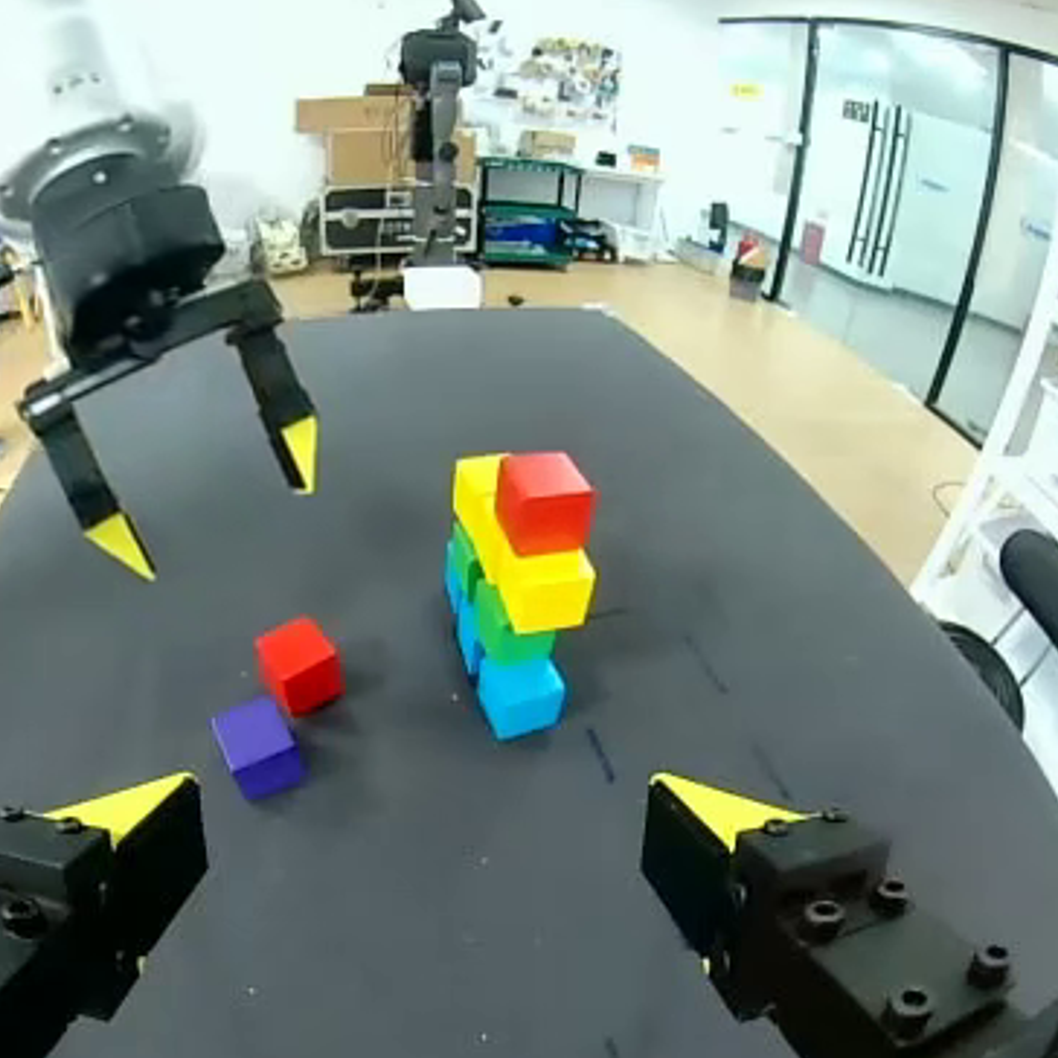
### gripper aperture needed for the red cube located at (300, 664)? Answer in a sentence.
It's about 35 mm across.

